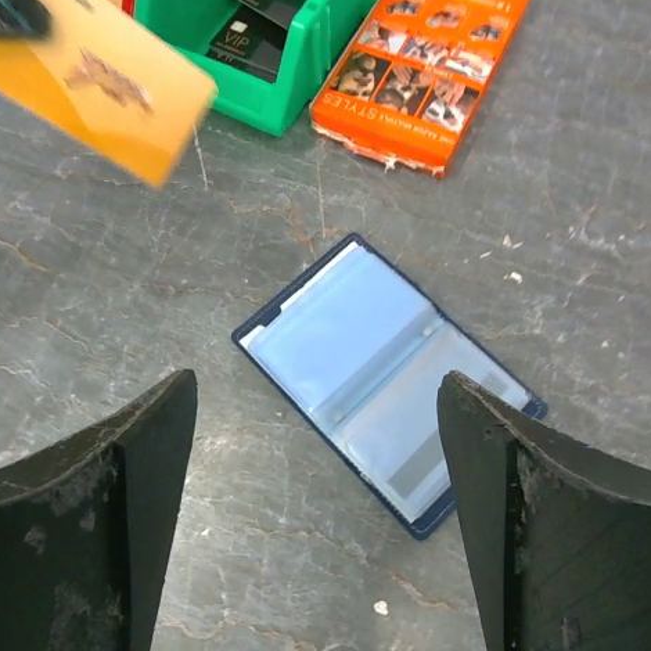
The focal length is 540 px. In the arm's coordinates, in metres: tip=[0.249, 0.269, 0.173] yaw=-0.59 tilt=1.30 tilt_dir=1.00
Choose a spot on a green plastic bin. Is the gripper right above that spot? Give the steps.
Green plastic bin: pixel (184, 14)
Spot straight below the gripper: (340, 470)
Gap right in the image ≈ -0.098 m
Gap up in the image ≈ 0.306 m
Image right, in the arm's axes = (cos(yaw), sin(yaw)) = (cos(-0.59), sin(-0.59)) = (0.831, -0.556)
Image up, in the arm's axes = (-sin(yaw), cos(yaw)) = (0.556, 0.831)
Move = gap right × image right + gap up × image up = -0.098 × (0.831, -0.556) + 0.306 × (0.556, 0.831) = (0.089, 0.309) m
Target = tip + move = (0.249, 0.269) + (0.089, 0.309) = (0.338, 0.578) m
Length of the move = √(0.089² + 0.309²) = 0.322 m
Lined up (within 0.02 m)? 0.322 ≥ 0.02, so no
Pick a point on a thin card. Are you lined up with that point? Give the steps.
Thin card: pixel (101, 79)
Spot straight below the gripper: (340, 470)
Gap right in the image ≈ -0.083 m
Gap up in the image ≈ 0.129 m
Image right, in the arm's axes = (cos(yaw), sin(yaw)) = (cos(-0.59), sin(-0.59)) = (0.831, -0.556)
Image up, in the arm's axes = (-sin(yaw), cos(yaw)) = (0.556, 0.831)
Move = gap right × image right + gap up × image up = -0.083 × (0.831, -0.556) + 0.129 × (0.556, 0.831) = (0.003, 0.153) m
Target = tip + move = (0.249, 0.269) + (0.003, 0.153) = (0.252, 0.422) m
Length of the move = √(0.003² + 0.153²) = 0.153 m
Lined up (within 0.02 m)? 0.153 ≥ 0.02, so no
